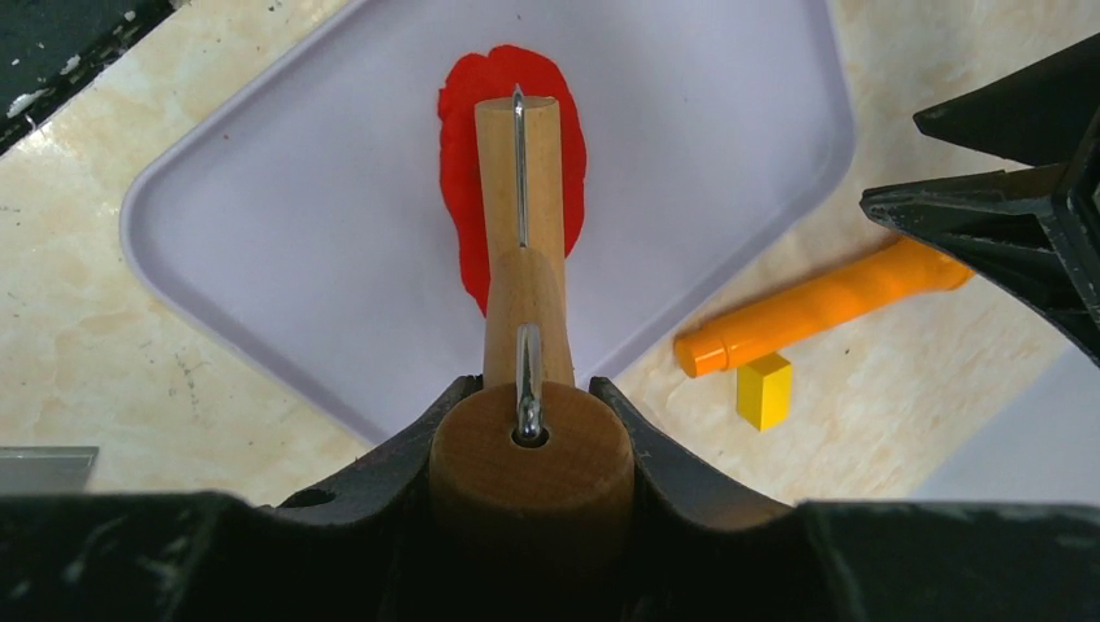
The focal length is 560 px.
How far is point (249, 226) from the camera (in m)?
0.215
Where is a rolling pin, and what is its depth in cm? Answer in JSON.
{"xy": [532, 456], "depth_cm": 7.9}
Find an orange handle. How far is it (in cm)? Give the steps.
Position in the image: (907, 271)
Opposite edges: (811, 280), (829, 328)
Size in pixels = √((829 − 811)² + (328 − 280)²) = 51 px
Physical size ≈ 3.3 cm
Depth = focal length × physical size / size in pixels = 560 × 3.3 / 51 = 36.2 cm
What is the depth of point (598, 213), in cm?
27.9
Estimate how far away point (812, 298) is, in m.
0.347
